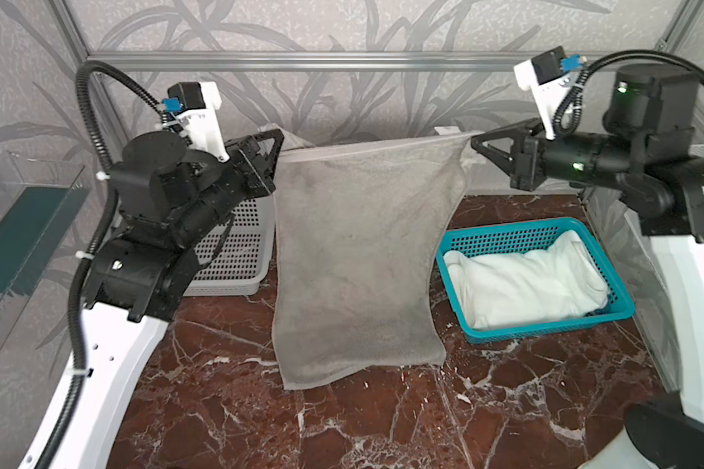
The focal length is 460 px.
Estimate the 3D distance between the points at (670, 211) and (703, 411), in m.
0.19
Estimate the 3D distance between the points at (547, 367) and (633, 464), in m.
0.40
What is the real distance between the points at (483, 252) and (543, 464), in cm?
45.1
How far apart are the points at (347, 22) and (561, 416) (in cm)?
87.9
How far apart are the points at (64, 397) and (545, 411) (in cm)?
81.5
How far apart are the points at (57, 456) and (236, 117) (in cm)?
86.5
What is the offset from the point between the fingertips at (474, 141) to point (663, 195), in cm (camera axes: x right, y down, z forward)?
11.4, 8.8, -19.5
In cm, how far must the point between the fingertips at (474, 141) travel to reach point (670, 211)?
24.9
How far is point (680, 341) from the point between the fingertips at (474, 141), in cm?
31.7
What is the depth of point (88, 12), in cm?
90.4
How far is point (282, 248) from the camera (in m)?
0.80
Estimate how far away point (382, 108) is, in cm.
109.5
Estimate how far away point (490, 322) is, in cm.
96.4
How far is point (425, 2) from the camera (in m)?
0.91
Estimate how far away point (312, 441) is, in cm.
84.6
